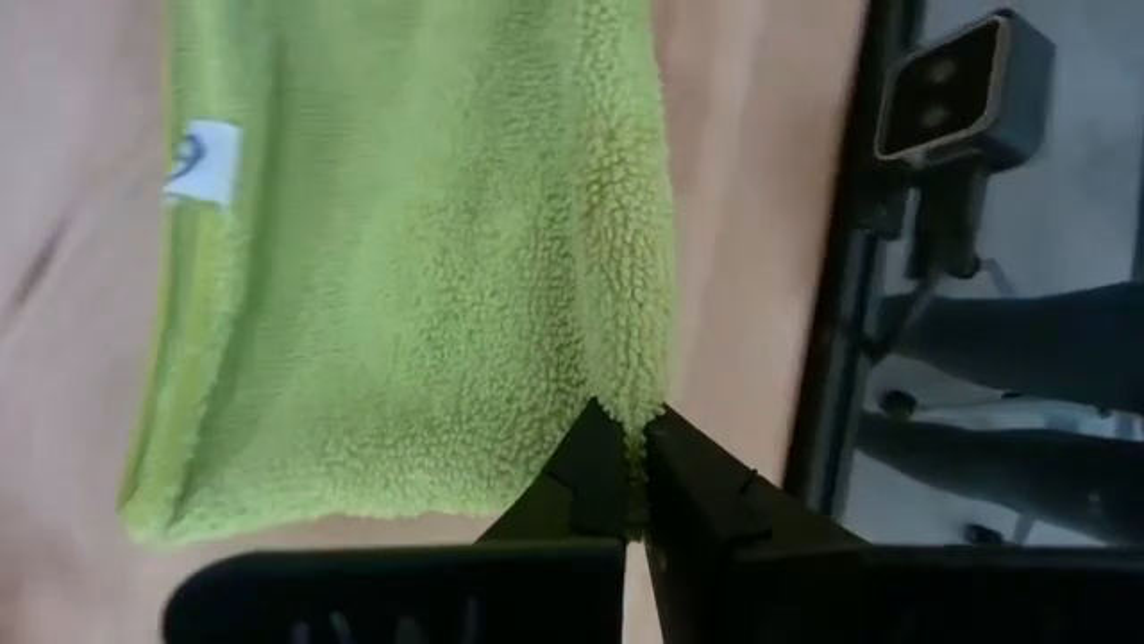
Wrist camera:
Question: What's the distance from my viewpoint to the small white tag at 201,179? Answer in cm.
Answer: 14.8 centimetres

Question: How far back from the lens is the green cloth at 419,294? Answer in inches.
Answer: 6.2 inches

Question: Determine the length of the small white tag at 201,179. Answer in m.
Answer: 0.021 metres

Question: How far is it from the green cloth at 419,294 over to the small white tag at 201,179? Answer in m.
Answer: 0.062 metres

